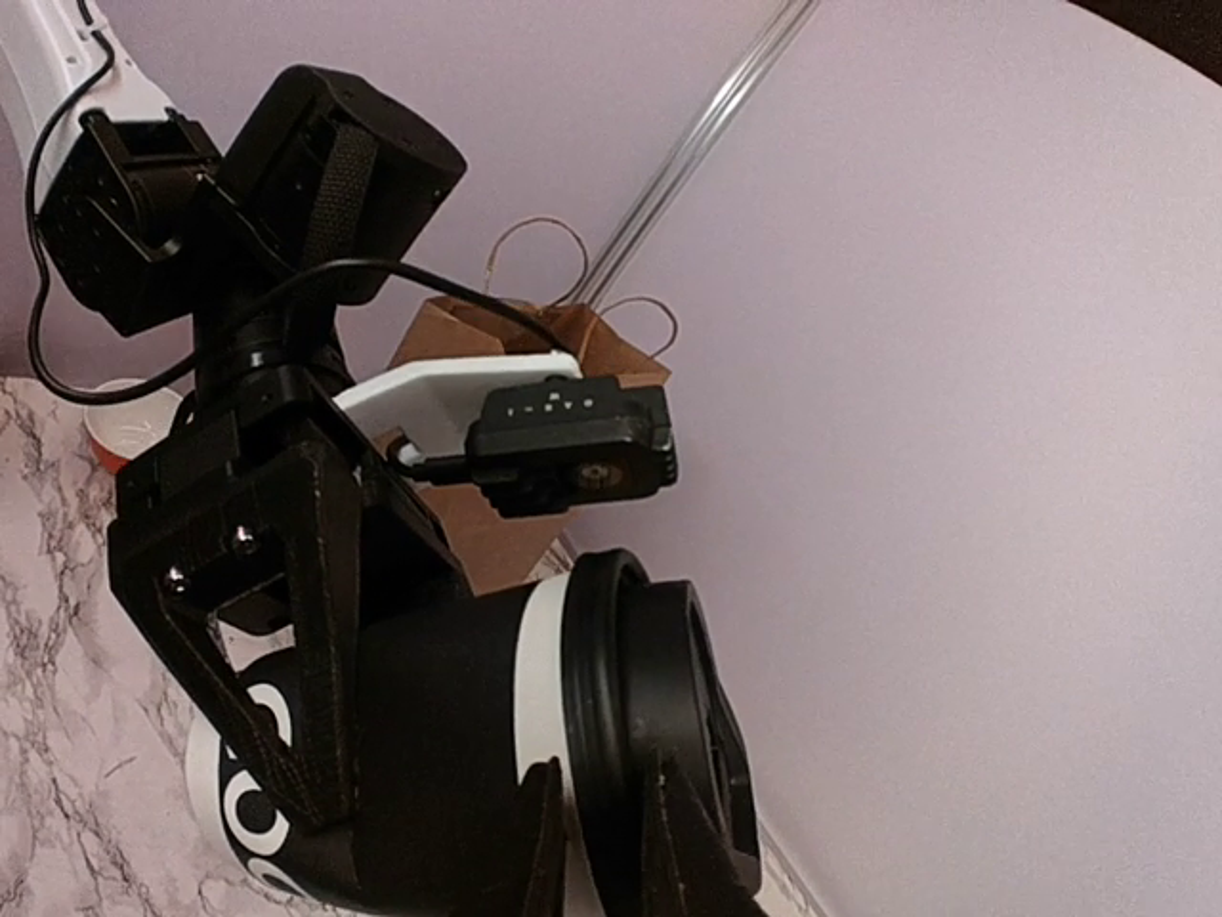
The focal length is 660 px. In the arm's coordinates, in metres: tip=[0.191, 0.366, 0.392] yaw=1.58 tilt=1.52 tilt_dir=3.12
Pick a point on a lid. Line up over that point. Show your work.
Lid: pixel (659, 669)
Going straight down, the gripper lands: below the image
Error right in the image ≈ 0.006 m
Error up in the image ≈ 0.021 m
Image right, in the arm's axes = (cos(yaw), sin(yaw)) = (cos(1.58), sin(1.58)) = (-0.009, 1.000)
Image up, in the arm's axes = (-sin(yaw), cos(yaw)) = (-1.000, -0.009)
Move = error right · image right + error up · image up = 0.006 · (-0.009, 1.000) + 0.021 · (-1.000, -0.009) = (-0.021, 0.006) m
Target = tip + move = (0.191, 0.366) + (-0.021, 0.006) = (0.170, 0.372) m
Length of the move = √((-0.021)² + 0.006²) = 0.022 m
Already lined up (within 0.02 m)? 0.022 ≥ 0.02, so no
